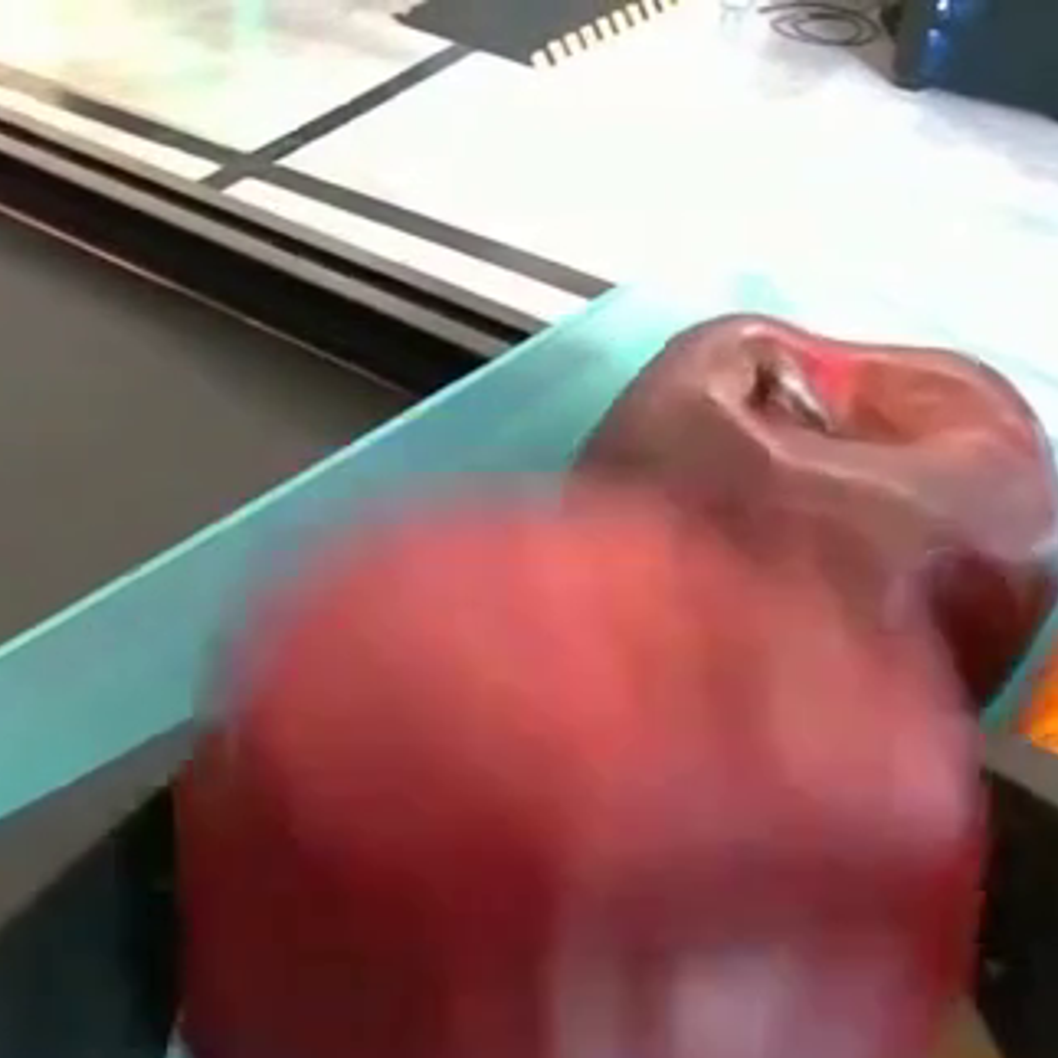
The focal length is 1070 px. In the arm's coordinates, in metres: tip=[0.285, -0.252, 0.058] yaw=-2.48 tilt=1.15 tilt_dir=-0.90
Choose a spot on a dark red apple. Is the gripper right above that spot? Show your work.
Dark red apple: at (591, 833)
Spot straight below the gripper: (557, 769)
Gap right in the image ≈ -0.001 m
Gap up in the image ≈ -0.026 m
Image right, in the arm's axes = (cos(yaw), sin(yaw)) = (cos(-2.48), sin(-2.48)) = (-0.789, -0.614)
Image up, in the arm's axes = (-sin(yaw), cos(yaw)) = (0.614, -0.789)
Move = gap right × image right + gap up × image up = -0.001 × (-0.789, -0.614) + (-0.026) × (0.614, -0.789) = (-0.015, 0.021) m
Target = tip + move = (0.285, -0.252) + (-0.015, 0.021) = (0.270, -0.231) m
Distance to move = √((-0.015)² + 0.021²) = 0.026 m
Lined up (within 0.02 m)? 0.026 ≥ 0.02, so no
